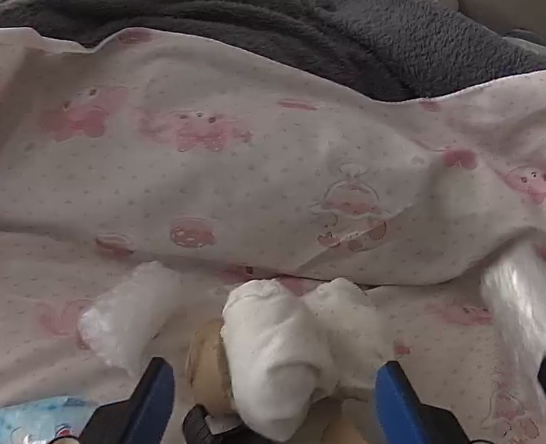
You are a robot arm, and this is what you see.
est. distance the pink-print quilt seen at (277, 161) to pixel (63, 30) (centimeters):
19.4
farther from viewpoint the pink-print quilt seen at (277, 161) vs pixel (444, 405):
pink-print quilt seen at (277, 161)
foreground pick, pixel (325, 61) vs pixel (63, 30):
pixel (63, 30)
